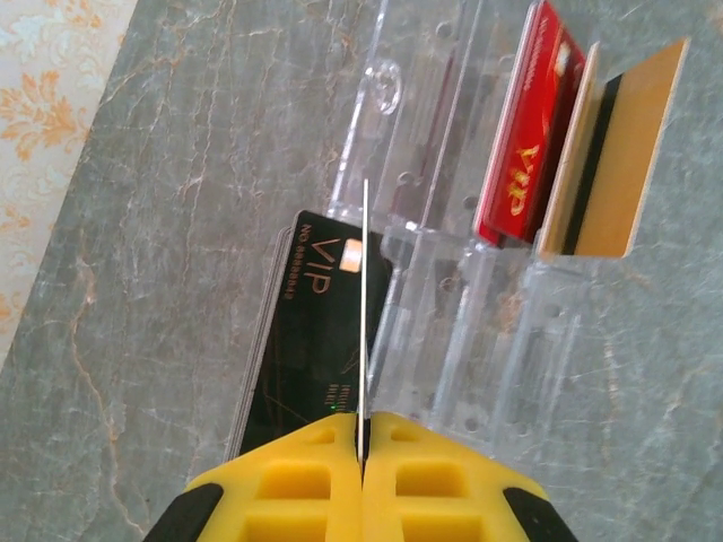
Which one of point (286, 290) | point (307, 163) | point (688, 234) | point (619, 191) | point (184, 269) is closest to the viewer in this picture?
point (286, 290)

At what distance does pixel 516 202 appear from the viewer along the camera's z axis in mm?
173

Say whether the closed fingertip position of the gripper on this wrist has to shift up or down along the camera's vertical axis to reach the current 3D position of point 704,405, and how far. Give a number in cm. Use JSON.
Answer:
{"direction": "down", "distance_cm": 2.7}

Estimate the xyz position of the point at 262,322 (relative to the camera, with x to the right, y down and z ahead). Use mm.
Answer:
(-57, 31, 270)

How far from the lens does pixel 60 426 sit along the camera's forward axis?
31.5 centimetres

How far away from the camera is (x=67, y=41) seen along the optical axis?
0.924 feet

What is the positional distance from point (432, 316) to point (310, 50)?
175 millimetres

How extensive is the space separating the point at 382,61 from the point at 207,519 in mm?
252

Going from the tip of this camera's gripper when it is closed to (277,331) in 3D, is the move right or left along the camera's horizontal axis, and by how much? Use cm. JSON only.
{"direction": "left", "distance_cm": 2.7}

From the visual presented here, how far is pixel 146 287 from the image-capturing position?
298mm

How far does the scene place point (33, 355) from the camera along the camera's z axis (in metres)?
0.326

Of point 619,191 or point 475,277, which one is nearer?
point 619,191

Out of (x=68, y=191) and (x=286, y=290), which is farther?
(x=68, y=191)

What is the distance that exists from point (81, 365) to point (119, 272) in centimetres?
7.3

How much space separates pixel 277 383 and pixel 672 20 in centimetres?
24.6

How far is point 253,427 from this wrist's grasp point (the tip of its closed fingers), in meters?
0.065

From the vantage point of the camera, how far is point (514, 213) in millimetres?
174

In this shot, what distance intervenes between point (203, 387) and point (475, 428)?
16.7 centimetres

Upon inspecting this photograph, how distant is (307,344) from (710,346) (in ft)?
0.610

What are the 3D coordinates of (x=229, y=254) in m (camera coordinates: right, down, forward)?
(-0.079, -0.011, 0.279)

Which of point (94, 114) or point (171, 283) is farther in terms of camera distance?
point (94, 114)

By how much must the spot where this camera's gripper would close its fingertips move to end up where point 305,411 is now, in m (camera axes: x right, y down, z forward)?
(-0.019, 0.014, 0.062)

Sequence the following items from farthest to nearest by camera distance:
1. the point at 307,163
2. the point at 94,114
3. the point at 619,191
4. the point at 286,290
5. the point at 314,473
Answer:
the point at 94,114 > the point at 307,163 > the point at 619,191 > the point at 286,290 > the point at 314,473

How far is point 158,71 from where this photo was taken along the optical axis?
301 mm

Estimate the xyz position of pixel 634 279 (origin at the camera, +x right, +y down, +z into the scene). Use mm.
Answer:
(134, 4, 212)

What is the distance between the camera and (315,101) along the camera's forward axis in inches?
10.45

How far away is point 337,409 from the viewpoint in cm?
16.3
